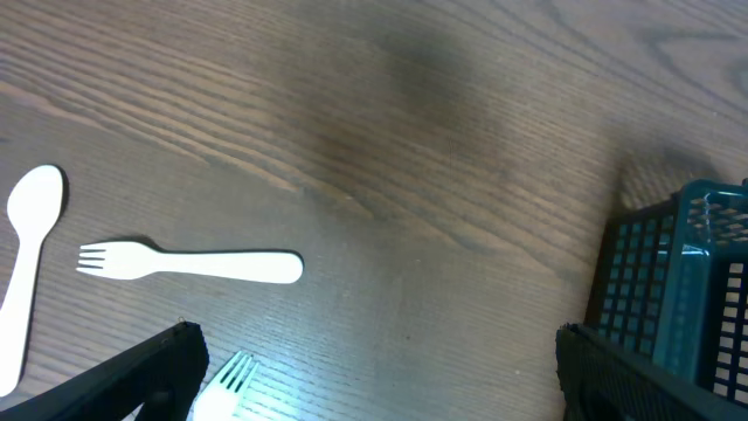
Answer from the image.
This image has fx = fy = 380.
Query: Quick one: is the basket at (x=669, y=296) leftward of the tool tip?
Result: no
Query: Is the fork at (x=125, y=261) to the gripper's left or to its right?
Result: left
Query: Can you see if the spoon is left of the fingertips?
Result: yes
Query: Where along the depth axis is the basket, counting from the camera?
Result: 24.0 centimetres
Query: What is the depth gap between the gripper fingertips and the fork at (x=125, y=261), along the approach direction only?
Result: 15.9 centimetres
